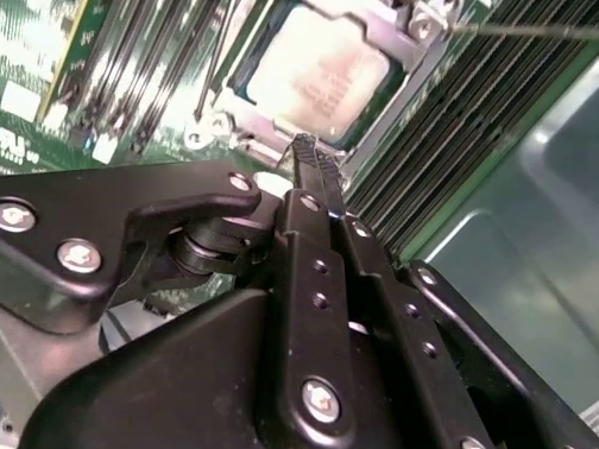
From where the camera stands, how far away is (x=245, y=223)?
11.0 centimetres

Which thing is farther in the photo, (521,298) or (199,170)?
(521,298)

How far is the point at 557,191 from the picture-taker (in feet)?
0.593

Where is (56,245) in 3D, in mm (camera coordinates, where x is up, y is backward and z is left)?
(-3, -68, 36)

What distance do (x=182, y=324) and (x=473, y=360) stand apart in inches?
2.60

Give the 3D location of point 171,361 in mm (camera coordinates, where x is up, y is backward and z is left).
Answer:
(-19, -65, 18)

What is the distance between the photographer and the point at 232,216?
0.357 ft

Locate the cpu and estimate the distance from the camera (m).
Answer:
(313, 73), 0.173 m

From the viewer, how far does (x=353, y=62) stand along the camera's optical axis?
172mm

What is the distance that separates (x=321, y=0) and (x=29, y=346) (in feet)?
0.464

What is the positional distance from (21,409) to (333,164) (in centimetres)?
11.8

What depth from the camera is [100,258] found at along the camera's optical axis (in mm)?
70

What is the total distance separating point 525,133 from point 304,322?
167mm

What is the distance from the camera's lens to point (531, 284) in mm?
173

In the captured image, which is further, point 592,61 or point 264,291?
point 592,61

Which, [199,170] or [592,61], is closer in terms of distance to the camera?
[199,170]

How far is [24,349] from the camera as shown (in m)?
0.063

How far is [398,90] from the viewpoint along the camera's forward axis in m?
0.184
